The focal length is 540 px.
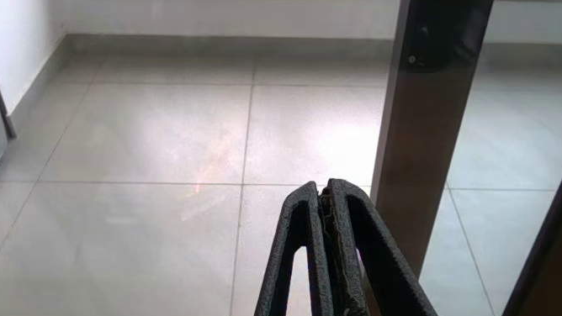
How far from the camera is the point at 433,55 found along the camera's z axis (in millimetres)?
571

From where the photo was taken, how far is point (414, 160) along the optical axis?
657mm

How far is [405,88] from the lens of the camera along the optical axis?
1.963 ft

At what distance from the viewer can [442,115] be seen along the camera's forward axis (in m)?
0.609

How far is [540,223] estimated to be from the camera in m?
0.690

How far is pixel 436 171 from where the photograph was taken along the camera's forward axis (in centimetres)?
66.2
